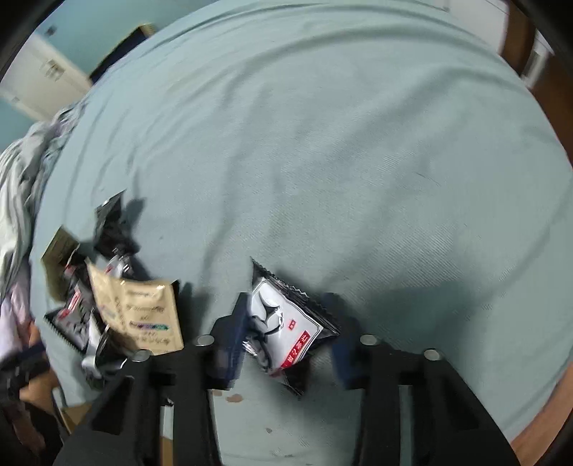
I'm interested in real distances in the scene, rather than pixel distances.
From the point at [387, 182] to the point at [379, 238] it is 3 centimeters.
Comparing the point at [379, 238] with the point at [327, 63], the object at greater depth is the point at [327, 63].
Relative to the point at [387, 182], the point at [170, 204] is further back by 4 centimeters.
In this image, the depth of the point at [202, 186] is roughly 14 centimeters.
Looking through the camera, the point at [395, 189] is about 10 centimeters away.
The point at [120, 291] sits 10 centimeters from the camera.
